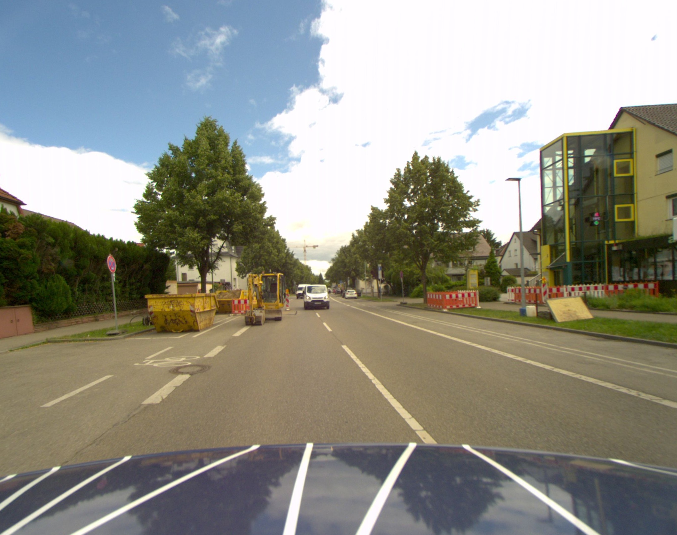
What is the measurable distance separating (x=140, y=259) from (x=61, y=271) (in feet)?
19.4

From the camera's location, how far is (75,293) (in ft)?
42.5

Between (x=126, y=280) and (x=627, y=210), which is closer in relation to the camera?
(x=126, y=280)

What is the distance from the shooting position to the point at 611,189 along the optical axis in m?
22.7

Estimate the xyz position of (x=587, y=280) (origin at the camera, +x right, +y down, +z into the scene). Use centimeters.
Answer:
(1677, 96, 2248)

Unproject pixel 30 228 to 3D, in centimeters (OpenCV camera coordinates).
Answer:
(-1149, -146, 1038)

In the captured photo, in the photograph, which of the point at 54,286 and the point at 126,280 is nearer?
the point at 54,286

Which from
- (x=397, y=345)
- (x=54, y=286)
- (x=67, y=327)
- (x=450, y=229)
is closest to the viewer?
(x=397, y=345)

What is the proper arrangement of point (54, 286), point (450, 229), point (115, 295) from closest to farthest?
1. point (54, 286)
2. point (115, 295)
3. point (450, 229)

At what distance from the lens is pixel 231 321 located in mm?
15999

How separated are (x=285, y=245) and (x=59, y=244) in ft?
156

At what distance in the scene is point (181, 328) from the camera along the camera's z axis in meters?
11.0

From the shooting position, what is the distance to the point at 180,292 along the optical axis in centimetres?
3382

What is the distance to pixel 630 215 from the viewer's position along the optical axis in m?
22.7

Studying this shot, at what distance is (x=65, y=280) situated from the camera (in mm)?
12436

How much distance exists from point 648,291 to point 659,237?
5.07 m

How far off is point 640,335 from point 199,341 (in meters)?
12.8

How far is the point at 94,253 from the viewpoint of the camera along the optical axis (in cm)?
1354

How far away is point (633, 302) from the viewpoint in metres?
14.3

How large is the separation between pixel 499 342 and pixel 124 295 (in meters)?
19.6

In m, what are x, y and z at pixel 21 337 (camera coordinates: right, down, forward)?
(-11.85, 2.57, 10.04)

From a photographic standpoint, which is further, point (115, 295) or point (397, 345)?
point (115, 295)

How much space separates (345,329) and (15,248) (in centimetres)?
1216
